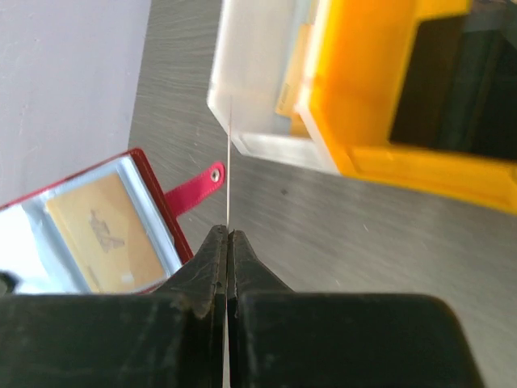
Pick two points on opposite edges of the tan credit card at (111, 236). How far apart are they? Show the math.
True size ≈ 5.4 cm
Edge pixels: (73, 255), (140, 222)
Size in the image = √((140 - 73)² + (255 - 222)²) = 75 px
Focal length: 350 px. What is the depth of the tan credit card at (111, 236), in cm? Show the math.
Depth = focal length · true size / size in the image = 350 · 5.4 / 75 = 25.2 cm
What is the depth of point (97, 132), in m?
0.702
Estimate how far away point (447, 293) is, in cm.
22.3
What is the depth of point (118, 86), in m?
0.697
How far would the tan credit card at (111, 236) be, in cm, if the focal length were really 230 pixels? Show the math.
Depth = focal length · true size / size in the image = 230 · 5.4 / 75 = 16.6 cm
